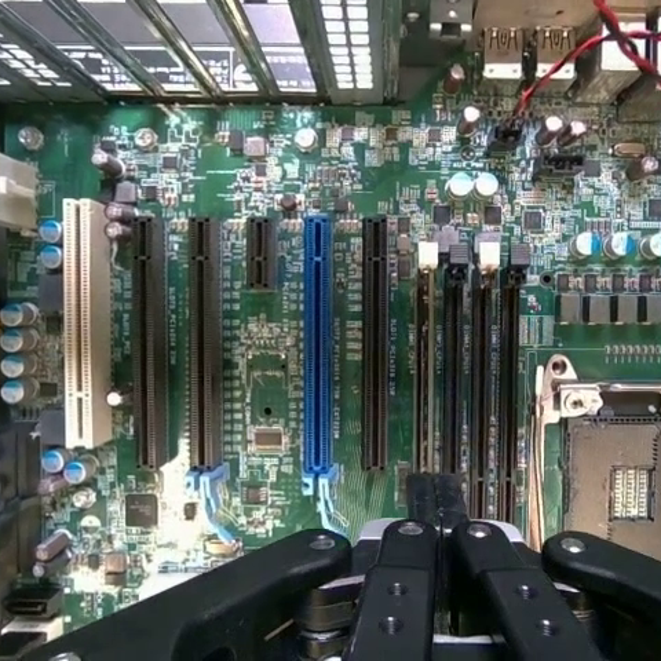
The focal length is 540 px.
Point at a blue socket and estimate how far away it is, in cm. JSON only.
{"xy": [317, 353], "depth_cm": 19.4}
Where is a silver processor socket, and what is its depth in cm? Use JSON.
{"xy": [635, 475], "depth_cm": 19.9}
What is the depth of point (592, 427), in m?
0.198
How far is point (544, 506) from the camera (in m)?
0.199
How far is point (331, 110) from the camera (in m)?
0.195
